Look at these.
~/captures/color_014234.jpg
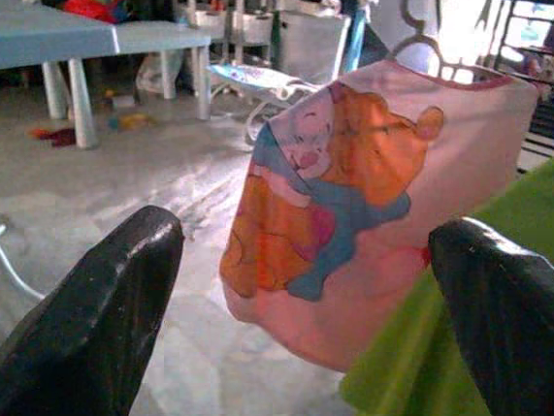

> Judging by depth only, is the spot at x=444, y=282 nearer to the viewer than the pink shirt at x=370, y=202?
Yes
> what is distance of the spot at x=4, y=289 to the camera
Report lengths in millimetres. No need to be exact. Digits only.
1125
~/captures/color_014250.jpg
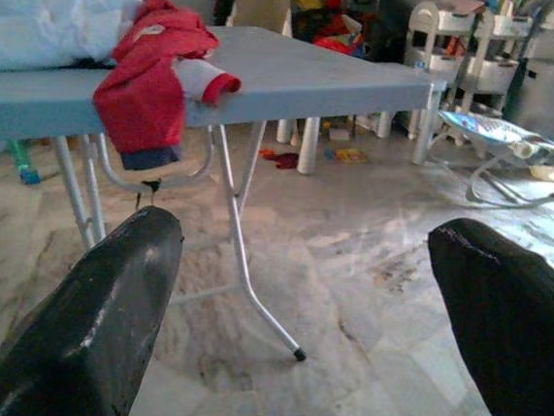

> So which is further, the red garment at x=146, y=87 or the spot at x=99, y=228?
spot at x=99, y=228
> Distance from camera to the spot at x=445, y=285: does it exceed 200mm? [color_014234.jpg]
No
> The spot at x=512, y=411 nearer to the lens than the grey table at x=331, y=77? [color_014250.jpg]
Yes
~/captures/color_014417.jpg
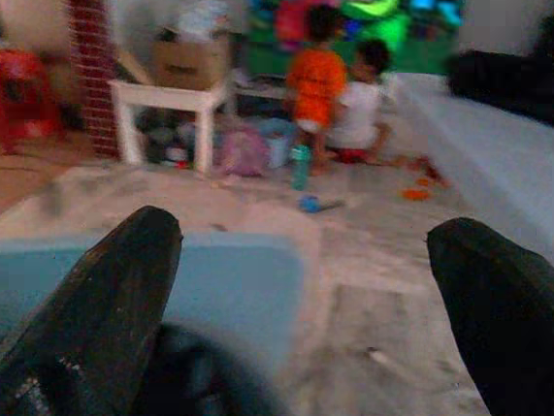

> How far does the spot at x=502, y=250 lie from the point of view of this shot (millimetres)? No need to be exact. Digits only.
78
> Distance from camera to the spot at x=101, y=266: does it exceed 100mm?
No
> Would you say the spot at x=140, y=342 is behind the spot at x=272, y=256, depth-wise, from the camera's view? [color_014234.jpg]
No
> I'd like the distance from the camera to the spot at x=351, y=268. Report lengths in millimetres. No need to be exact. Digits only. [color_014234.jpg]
548
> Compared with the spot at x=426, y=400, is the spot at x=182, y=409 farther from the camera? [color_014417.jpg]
No
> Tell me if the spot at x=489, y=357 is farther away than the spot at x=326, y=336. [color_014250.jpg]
No
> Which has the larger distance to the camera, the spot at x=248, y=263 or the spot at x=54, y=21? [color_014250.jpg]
spot at x=248, y=263
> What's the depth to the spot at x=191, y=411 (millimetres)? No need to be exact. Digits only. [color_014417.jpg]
285
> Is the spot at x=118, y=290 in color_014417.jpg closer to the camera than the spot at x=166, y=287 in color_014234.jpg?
Yes
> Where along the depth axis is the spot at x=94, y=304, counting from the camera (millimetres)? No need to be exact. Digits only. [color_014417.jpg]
63
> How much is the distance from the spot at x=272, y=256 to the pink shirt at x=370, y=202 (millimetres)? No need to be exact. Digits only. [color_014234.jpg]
156
